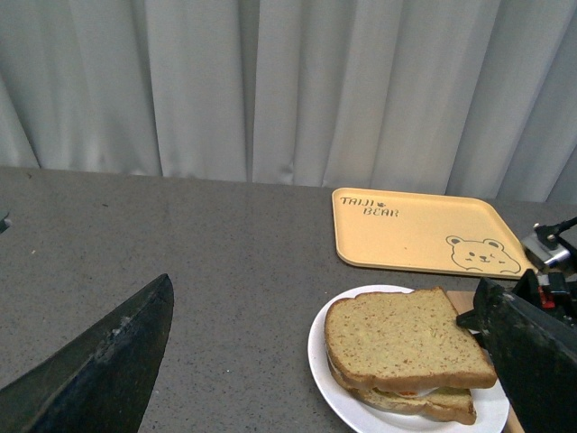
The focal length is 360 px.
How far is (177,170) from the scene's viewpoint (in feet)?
2.403

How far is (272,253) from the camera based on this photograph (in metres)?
0.557

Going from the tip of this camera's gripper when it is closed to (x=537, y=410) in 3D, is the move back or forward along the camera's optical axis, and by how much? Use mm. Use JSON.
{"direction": "back", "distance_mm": 25}

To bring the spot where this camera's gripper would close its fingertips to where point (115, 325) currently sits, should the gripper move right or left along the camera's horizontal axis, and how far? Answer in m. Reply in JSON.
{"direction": "left", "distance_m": 0.047}

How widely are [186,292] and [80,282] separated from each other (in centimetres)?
14.4

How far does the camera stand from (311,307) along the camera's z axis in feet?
1.538

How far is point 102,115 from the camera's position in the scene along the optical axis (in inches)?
26.12

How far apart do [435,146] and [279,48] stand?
346 mm

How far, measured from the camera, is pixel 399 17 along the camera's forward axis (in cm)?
56.6

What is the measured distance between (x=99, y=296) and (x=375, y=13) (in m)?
0.572

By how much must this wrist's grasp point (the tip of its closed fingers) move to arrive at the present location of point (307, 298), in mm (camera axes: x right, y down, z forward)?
(16, 83, 379)

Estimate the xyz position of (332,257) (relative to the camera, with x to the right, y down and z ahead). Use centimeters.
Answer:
(6.8, 5.5, 55.8)

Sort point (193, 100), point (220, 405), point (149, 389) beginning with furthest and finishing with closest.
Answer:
point (193, 100) → point (220, 405) → point (149, 389)

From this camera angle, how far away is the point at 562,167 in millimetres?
720

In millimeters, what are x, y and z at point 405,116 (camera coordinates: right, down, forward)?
(215, -193, 659)

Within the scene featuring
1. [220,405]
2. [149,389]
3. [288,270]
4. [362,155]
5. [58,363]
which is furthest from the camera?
[362,155]

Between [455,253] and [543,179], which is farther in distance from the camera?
[543,179]

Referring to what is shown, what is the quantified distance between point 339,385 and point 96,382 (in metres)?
0.324

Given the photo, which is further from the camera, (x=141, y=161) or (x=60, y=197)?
(x=141, y=161)

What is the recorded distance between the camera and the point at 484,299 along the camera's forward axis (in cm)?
9.5

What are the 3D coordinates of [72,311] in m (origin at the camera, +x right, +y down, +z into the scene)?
(-0.264, 0.110, 0.437)

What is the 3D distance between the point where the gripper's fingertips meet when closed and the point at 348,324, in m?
0.283

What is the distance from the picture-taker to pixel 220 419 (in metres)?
0.339

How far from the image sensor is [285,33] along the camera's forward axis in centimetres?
57.5

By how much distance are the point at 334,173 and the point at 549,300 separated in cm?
45.9

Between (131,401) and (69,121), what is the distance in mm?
757

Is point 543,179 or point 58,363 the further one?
point 543,179
